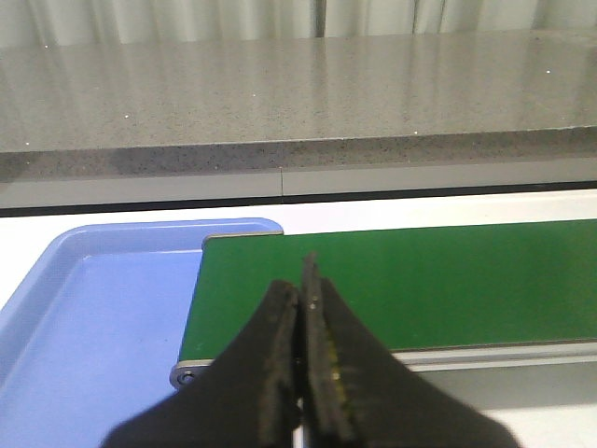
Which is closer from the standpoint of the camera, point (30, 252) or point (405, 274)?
point (405, 274)

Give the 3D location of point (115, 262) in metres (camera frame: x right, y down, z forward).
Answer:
(-0.210, 0.068, 0.524)

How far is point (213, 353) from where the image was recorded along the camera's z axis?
327mm

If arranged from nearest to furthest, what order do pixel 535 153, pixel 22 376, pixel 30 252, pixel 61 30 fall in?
1. pixel 22 376
2. pixel 30 252
3. pixel 535 153
4. pixel 61 30

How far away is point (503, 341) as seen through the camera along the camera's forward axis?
1.080 feet

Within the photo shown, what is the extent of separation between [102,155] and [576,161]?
620 millimetres

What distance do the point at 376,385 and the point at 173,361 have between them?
0.369 meters

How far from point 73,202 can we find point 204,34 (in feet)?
1.915

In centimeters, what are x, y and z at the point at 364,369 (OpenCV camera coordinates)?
(1.1, 2.7, 7.5)

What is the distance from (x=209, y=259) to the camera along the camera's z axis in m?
0.420

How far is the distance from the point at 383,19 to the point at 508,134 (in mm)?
631

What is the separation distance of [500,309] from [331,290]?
29.6 cm

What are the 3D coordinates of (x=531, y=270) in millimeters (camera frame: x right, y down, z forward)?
(197, 57, 391)

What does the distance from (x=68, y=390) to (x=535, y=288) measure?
38.9 cm

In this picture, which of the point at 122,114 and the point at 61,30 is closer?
the point at 122,114

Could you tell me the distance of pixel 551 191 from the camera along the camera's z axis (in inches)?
24.64

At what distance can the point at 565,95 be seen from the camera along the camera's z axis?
0.671 m

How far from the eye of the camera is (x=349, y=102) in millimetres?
698

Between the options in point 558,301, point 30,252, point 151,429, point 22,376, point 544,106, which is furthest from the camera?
point 544,106

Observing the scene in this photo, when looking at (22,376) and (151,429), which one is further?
(22,376)

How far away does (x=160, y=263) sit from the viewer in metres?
0.520

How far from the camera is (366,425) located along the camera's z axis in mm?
62

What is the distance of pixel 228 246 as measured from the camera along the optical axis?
0.434 metres
